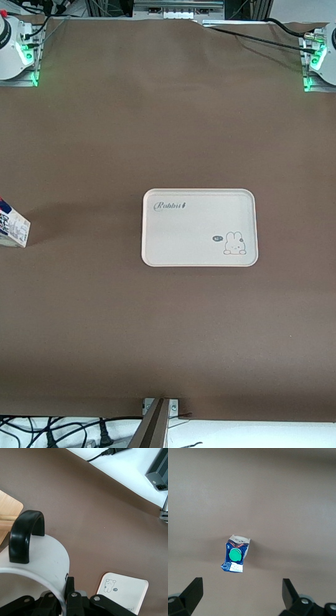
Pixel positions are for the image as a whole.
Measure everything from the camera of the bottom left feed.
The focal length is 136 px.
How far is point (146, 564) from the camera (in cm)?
69.4
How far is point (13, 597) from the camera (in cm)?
17.0
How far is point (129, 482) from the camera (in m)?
0.570
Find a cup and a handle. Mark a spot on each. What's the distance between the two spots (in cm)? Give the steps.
Cup: pixel (42, 560), depth: about 12.2 cm
Handle: pixel (24, 535), depth: about 10.3 cm
Gap across the image: about 2.5 cm
Depth gap = 12.2 - 10.3 = 1.9 cm
Straight-line distance = sqrt(gap across the image^2 + depth gap^2) = sqrt(2.5^2 + 1.9^2) = 3.1 cm
